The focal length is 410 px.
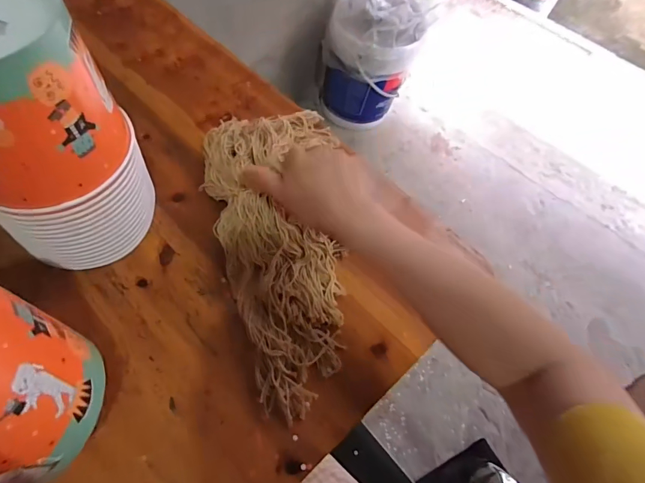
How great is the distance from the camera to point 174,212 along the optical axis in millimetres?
502

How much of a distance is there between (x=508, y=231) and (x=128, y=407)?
1.322 m

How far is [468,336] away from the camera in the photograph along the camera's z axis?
36.7cm

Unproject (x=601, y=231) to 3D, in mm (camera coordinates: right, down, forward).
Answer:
(898, -29, 1414)

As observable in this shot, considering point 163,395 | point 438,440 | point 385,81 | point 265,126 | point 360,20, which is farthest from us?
point 385,81

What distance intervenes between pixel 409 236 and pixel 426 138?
1.274m

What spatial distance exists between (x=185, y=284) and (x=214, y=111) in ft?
0.905

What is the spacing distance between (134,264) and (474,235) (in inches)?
48.72

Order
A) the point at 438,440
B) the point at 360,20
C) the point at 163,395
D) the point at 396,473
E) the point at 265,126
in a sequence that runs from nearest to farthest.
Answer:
1. the point at 163,395
2. the point at 265,126
3. the point at 396,473
4. the point at 438,440
5. the point at 360,20

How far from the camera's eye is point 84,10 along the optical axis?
2.218ft

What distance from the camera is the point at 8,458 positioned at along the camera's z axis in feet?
0.837

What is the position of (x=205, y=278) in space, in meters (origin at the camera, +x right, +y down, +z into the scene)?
(-0.139, 0.043, 0.466)

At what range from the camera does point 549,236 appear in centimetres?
141.2

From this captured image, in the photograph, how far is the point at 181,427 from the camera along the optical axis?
383mm

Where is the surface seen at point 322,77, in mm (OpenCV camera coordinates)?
(-8, -621, 1568)

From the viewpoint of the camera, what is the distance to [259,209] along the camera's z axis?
1.537ft

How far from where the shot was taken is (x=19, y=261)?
450 millimetres

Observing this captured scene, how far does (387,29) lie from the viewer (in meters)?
1.204

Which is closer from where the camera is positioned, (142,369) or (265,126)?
(142,369)

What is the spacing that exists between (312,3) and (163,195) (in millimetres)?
1073

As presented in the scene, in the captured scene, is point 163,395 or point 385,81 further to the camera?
point 385,81

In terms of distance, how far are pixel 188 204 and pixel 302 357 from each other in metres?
0.243

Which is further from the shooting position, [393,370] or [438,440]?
[438,440]
